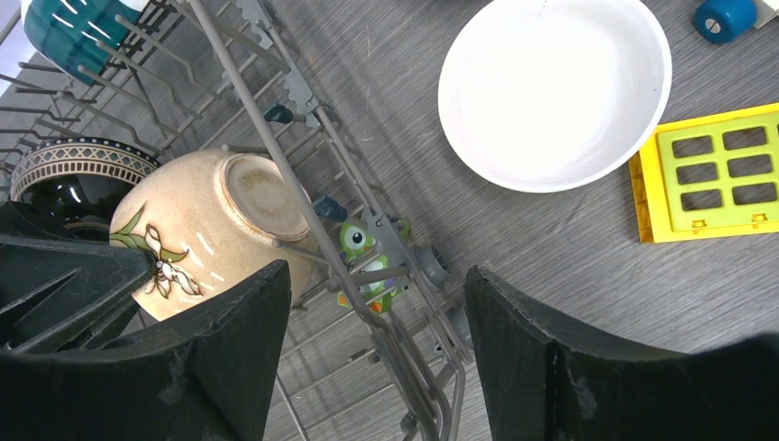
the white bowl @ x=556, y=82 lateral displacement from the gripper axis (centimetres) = right by 10.0
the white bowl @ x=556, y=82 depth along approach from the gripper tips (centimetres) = 12.2
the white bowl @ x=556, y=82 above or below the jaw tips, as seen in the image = above
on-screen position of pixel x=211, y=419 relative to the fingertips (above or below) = below
